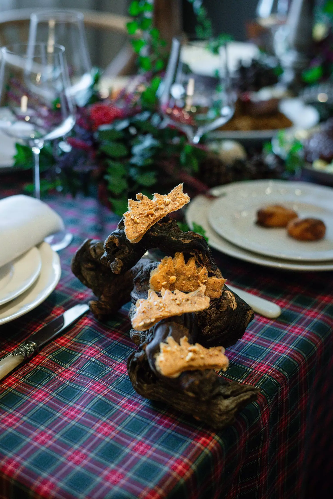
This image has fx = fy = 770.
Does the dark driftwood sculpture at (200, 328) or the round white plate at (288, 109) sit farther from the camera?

The round white plate

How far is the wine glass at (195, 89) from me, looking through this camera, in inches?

50 inches

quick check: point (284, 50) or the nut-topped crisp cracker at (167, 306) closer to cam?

The nut-topped crisp cracker at (167, 306)

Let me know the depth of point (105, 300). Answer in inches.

37 inches

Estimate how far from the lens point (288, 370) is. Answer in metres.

0.88 metres

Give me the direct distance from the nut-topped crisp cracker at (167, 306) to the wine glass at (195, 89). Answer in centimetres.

58 centimetres

